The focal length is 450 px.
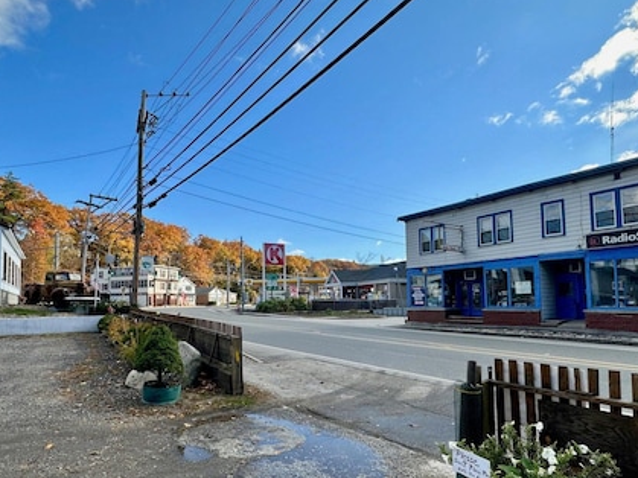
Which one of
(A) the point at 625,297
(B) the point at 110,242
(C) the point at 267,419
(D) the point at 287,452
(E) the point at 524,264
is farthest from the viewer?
(B) the point at 110,242

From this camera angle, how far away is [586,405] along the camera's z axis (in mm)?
2838

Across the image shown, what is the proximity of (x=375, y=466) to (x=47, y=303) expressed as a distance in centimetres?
2978

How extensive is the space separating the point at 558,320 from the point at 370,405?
1595 centimetres

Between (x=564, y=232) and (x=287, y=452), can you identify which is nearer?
(x=287, y=452)

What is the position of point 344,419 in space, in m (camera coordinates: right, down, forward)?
(0.35, 2.44, 5.85)

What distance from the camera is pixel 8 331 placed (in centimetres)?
1526

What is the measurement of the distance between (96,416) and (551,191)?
768 inches

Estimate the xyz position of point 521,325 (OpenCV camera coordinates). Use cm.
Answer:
(888, 386, 1976)

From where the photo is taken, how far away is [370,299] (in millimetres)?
44836

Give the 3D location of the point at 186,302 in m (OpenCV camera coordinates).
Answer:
(-20.27, 9.88, 67.53)

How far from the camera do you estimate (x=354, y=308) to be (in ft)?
136

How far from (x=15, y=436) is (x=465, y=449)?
5.11 m

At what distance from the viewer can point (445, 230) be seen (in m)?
23.9

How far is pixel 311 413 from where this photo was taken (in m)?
6.16

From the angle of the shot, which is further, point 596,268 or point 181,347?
point 596,268

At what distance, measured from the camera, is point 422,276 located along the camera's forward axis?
24.9m

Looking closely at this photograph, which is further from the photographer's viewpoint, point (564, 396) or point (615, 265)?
point (615, 265)

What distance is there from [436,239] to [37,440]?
21779mm

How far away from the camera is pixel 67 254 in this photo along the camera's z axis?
2371 inches

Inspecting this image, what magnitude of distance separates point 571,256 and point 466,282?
5744mm

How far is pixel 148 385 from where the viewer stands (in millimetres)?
6353

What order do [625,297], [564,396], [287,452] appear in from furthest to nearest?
1. [625,297]
2. [287,452]
3. [564,396]
